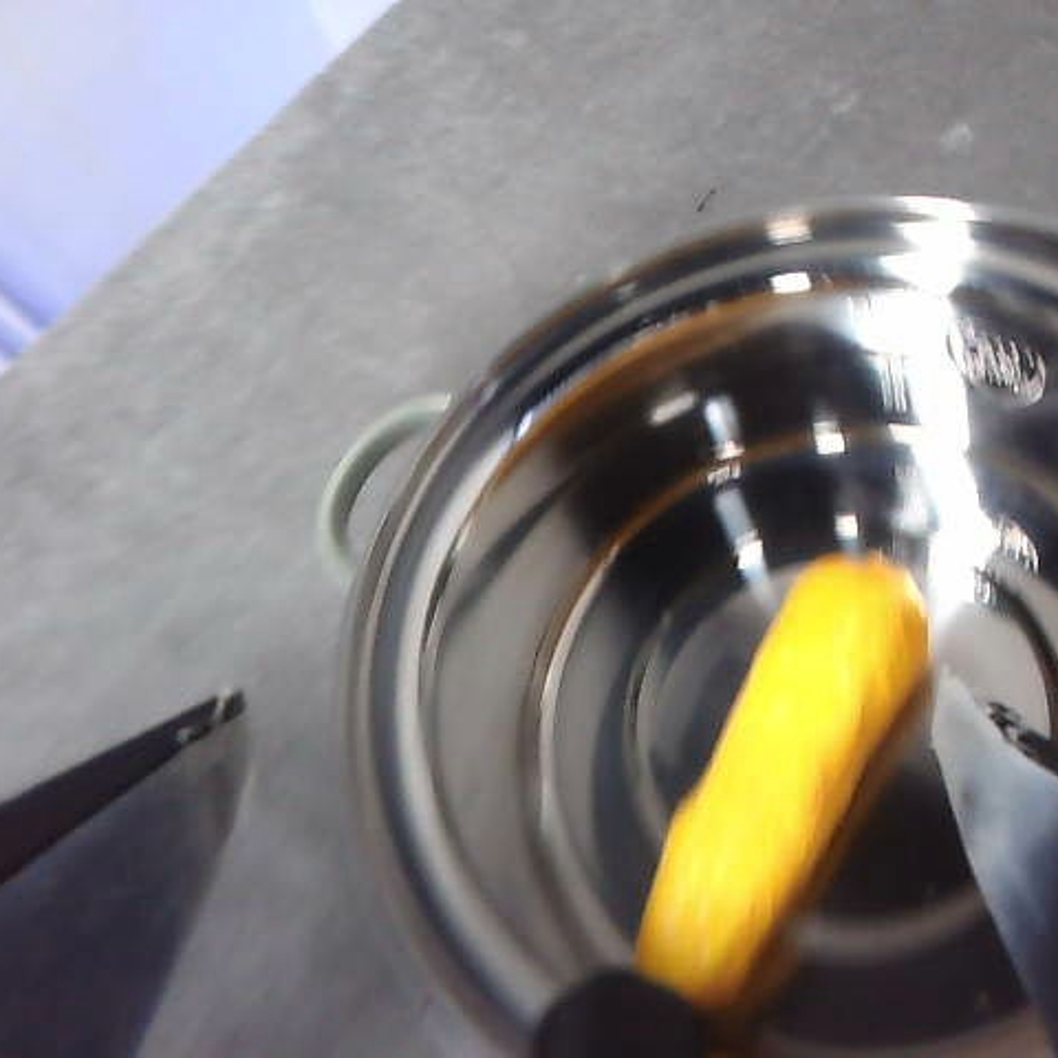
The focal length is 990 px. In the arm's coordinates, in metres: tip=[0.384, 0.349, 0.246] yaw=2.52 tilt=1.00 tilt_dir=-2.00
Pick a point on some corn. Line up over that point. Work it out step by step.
Corn: pixel (796, 772)
Where the gripper would land: (756, 944)
Gap right in the picture ≈ 0.014 m
Gap up in the picture ≈ 0.041 m
Picture right, in the arm's axes = (cos(yaw), sin(yaw)) = (cos(2.52), sin(2.52)) = (-0.813, 0.582)
Picture up, in the arm's axes = (-sin(yaw), cos(yaw)) = (-0.582, -0.813)
Move = gap right × picture right + gap up × picture up = 0.014 × (-0.813, 0.582) + 0.041 × (-0.582, -0.813) = (-0.035, -0.025) m
Target = tip + move = (0.384, 0.349) + (-0.035, -0.025) = (0.349, 0.324) m
Length of the move = √((-0.035)² + (-0.025)²) = 0.043 m
Lined up before moving (within 0.02 m)? 0.043 ≥ 0.02, so no
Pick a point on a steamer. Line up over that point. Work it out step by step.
Steamer: pixel (545, 508)
Where the gripper would land: (756, 944)
Gap right in the picture ≈ -0.052 m
Gap up in the picture ≈ 0.123 m
Picture right, in the arm's axes = (cos(yaw), sin(yaw)) = (cos(2.52), sin(2.52)) = (-0.813, 0.582)
Picture up, in the arm's axes = (-sin(yaw), cos(yaw)) = (-0.582, -0.813)
Move = gap right × picture right + gap up × picture up = -0.052 × (-0.813, 0.582) + 0.123 × (-0.582, -0.813) = (-0.029, -0.130) m
Target = tip + move = (0.384, 0.349) + (-0.029, -0.130) = (0.355, 0.219) m
Length of the move = √((-0.029)² + (-0.130)²) = 0.133 m
Lined up before moving (within 0.02 m)? 0.133 ≥ 0.02, so no
